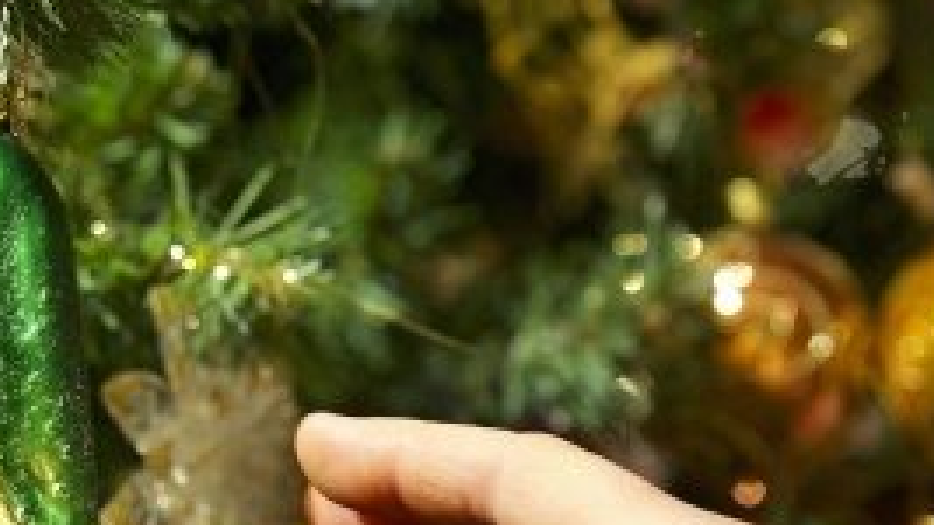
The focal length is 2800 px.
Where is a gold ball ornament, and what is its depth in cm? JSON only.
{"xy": [788, 337], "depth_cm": 73.1}
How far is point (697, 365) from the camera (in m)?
0.727
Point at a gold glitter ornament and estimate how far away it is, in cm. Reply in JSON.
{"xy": [204, 484], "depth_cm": 62.0}
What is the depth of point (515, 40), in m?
0.796
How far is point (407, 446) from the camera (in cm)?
57.8
